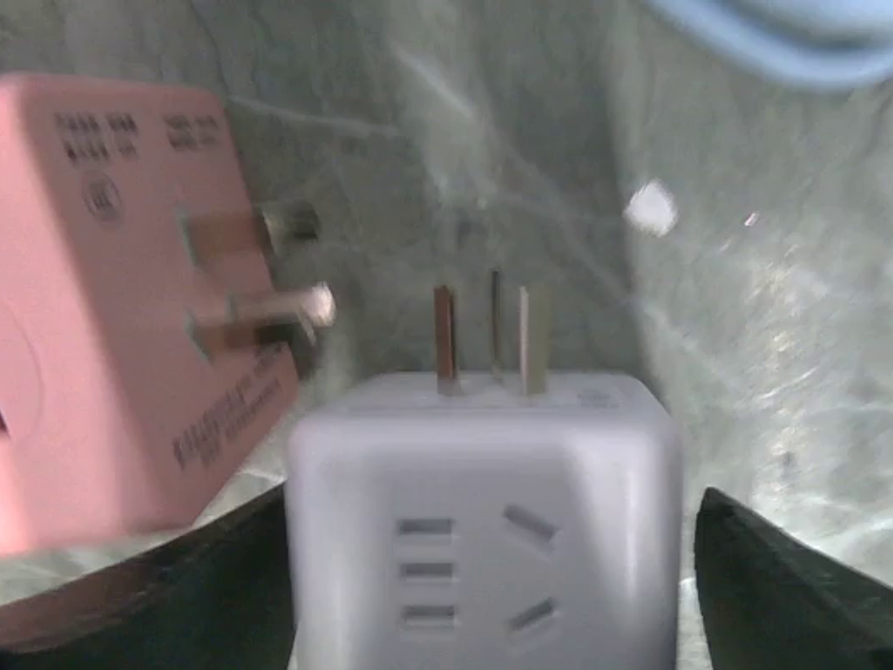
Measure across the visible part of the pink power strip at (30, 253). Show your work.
Actual size ≈ 5.7 cm
Endpoints: (10, 76), (65, 544)
Apparent size = √((65 − 10)² + (544 − 76)²) = 471 px
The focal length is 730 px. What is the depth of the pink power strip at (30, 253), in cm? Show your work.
Depth = focal length × actual size ÷ apparent size = 730 × 5.7 ÷ 471 = 8.8 cm
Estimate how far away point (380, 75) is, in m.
0.132
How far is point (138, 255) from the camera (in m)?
0.097
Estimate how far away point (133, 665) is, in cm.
8.2
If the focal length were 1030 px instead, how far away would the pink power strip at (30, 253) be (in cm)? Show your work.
Depth = focal length × actual size ÷ apparent size = 1030 × 5.7 ÷ 471 = 12.5 cm
